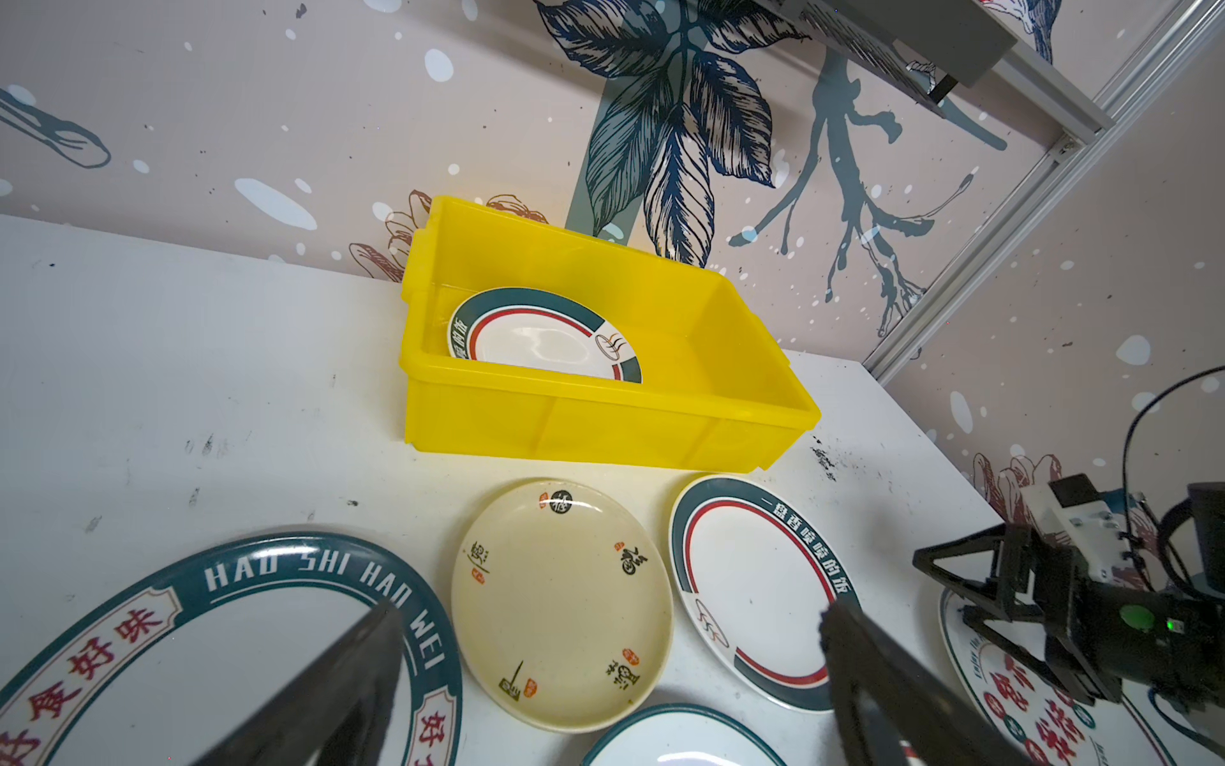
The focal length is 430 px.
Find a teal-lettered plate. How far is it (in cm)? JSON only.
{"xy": [512, 325], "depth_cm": 46.4}
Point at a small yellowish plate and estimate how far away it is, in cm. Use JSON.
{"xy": [559, 586], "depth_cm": 30.0}
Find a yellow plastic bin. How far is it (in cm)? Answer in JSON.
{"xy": [716, 410], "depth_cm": 35.9}
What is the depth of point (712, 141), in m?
0.495
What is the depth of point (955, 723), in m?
0.062
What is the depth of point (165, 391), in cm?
29.6
